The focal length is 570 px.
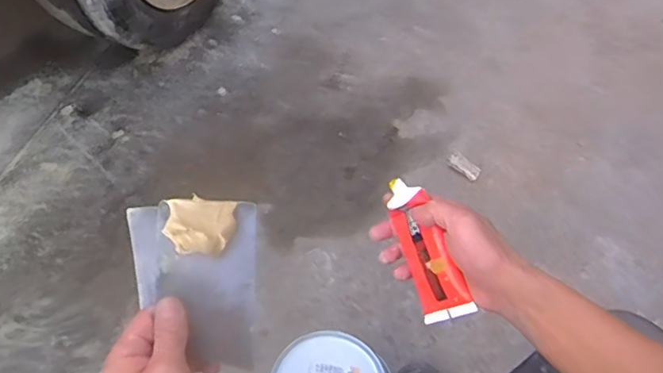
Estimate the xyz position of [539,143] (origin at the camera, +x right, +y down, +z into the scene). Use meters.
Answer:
(0.424, -0.088, 1.168)

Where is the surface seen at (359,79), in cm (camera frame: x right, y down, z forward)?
(6.2, -23.5, 126.3)

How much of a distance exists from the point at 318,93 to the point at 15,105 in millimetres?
628

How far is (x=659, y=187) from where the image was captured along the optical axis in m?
1.12

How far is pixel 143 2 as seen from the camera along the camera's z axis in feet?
3.62

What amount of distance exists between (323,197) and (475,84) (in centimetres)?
46.0

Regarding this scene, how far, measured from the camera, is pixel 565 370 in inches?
18.03

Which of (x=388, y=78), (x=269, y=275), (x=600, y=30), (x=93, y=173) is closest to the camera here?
(x=269, y=275)

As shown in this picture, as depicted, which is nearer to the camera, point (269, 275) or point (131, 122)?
point (269, 275)

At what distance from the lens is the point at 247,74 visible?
4.117 feet

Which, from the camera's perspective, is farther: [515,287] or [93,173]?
[93,173]

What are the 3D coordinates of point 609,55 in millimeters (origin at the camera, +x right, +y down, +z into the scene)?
(648, -306, 1333)

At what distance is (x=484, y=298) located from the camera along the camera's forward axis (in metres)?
0.48

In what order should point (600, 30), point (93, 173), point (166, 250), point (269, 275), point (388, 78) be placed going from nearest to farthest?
1. point (166, 250)
2. point (269, 275)
3. point (93, 173)
4. point (388, 78)
5. point (600, 30)

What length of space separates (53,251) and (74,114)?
1.018 feet

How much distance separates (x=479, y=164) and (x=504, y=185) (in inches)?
2.54

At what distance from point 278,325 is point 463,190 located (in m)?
0.42

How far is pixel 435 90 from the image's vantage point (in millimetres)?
1234

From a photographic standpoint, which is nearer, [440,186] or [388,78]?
[440,186]

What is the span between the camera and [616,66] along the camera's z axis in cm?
131.0

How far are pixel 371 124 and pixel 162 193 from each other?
1.448ft

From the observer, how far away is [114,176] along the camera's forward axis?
1.10m

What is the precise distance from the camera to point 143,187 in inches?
43.04
